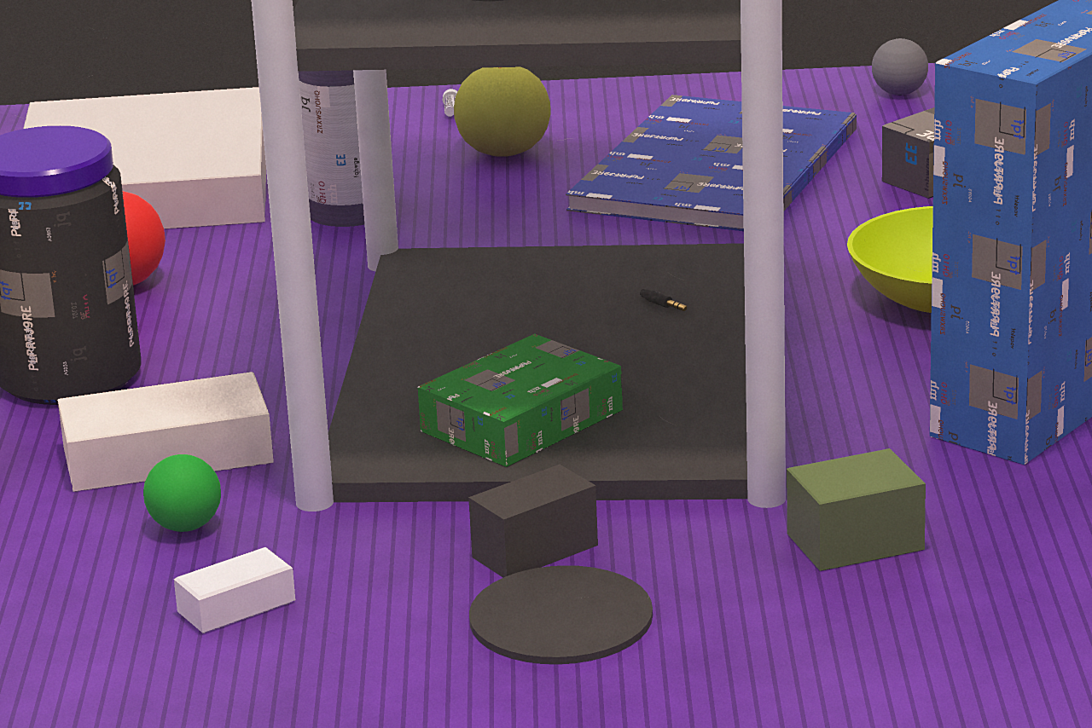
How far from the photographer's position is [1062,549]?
1439 millimetres

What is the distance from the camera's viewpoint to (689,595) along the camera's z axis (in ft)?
4.634

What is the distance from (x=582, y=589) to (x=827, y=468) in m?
0.139

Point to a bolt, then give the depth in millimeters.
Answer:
(449, 101), 2046 millimeters

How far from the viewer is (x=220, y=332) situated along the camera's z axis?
1.724 metres

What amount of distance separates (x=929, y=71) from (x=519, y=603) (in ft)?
2.674

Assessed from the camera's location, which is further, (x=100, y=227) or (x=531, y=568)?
(x=100, y=227)

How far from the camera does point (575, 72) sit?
161.58 inches

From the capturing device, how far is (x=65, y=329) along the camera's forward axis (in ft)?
5.301

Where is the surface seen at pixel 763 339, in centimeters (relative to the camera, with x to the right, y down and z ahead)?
(10.9, -1.2, 145.2)

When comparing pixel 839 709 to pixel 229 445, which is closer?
pixel 839 709

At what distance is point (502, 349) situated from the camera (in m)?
1.589

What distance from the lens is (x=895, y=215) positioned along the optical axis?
69.23 inches

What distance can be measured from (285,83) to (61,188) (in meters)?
0.227

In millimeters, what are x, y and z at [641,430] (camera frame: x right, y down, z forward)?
(51, 36, 1554)

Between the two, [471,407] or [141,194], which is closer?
[471,407]

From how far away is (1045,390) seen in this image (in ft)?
4.987

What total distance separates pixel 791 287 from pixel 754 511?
0.947 ft
